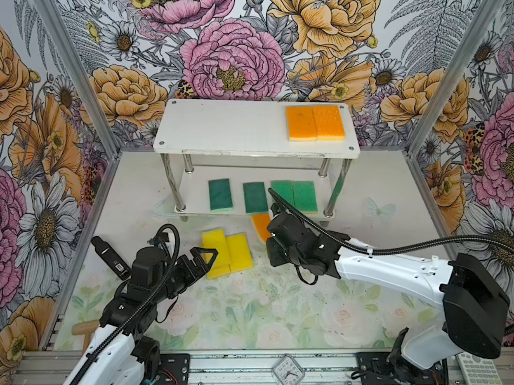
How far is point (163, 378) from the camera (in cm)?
73.6
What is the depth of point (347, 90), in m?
1.09
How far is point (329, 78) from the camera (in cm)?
105.9
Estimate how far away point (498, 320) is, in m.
0.45
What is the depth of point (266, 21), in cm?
91.7
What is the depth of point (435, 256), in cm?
48.2
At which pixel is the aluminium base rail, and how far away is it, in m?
(222, 384), 0.744 m
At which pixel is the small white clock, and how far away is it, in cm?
(286, 372), 73.5 cm
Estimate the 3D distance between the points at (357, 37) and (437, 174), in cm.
57.7
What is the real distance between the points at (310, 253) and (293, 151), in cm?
26.3
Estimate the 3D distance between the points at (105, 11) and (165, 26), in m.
0.17
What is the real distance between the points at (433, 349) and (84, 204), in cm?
105.2
